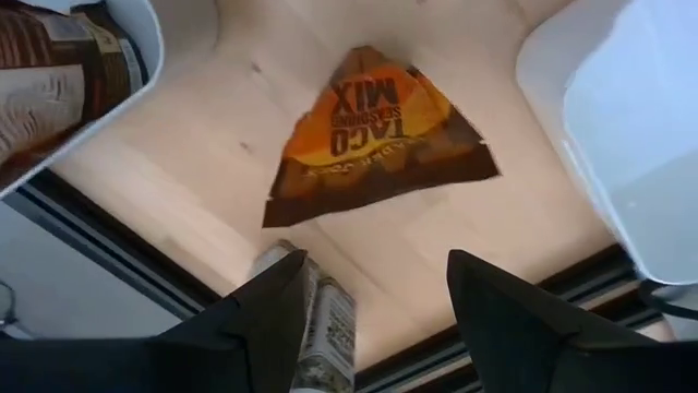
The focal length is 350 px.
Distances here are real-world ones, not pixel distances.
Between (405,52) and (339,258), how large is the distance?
15.5 cm

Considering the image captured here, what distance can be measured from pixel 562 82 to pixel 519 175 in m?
0.106

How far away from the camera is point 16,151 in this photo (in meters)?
0.148

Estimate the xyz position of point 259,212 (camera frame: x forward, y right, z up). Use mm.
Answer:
(259, -68, -9)

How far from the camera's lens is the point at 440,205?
0.250m

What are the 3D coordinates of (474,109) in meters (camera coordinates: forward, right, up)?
(0.215, 0.075, 0.055)

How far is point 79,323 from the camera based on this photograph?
329 mm

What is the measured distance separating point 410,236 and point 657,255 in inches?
5.55

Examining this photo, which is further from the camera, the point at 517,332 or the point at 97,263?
the point at 97,263

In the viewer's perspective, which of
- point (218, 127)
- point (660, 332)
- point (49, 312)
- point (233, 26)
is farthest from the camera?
point (49, 312)

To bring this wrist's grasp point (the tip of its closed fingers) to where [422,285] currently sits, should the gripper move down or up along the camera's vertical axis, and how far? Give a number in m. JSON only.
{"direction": "down", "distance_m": 0.050}

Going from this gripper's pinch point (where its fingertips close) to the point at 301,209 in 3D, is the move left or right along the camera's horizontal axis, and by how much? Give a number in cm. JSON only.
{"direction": "left", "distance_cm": 2.7}

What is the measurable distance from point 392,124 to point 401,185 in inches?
1.43

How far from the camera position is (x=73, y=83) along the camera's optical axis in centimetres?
16.6

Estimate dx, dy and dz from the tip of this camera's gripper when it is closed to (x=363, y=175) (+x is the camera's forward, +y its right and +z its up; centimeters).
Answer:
(1.4, -0.6, 2.8)

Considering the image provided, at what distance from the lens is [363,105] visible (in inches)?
6.23

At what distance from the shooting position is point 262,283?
0.253 feet

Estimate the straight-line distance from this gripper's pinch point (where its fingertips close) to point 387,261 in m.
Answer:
0.171

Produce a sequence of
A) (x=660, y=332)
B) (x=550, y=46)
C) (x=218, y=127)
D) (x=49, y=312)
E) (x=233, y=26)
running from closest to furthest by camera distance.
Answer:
(x=550, y=46) < (x=233, y=26) < (x=218, y=127) < (x=660, y=332) < (x=49, y=312)

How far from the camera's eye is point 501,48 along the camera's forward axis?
197 mm

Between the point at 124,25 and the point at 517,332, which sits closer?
the point at 517,332

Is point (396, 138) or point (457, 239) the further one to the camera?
point (457, 239)

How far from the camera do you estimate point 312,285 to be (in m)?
0.264

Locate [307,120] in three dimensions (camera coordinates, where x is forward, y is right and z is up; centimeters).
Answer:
(16.4, -2.1, 3.7)

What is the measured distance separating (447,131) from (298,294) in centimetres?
8.2

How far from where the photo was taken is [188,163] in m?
0.242

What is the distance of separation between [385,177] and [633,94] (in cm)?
18.3
